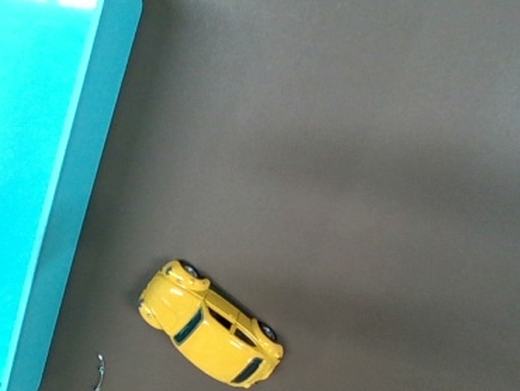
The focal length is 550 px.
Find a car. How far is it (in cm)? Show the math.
Pixel: (215, 335)
Edges: (151, 282), (269, 375)
Apparent size = √((269 − 151)² + (375 − 282)²) = 150 px
Actual size ≈ 10.3 cm
Distance = focal length × actual size ÷ apparent size = 550 × 10.3 ÷ 150 = 37.8 cm
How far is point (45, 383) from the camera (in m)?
0.416
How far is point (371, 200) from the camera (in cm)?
35.4
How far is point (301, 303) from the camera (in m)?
0.380
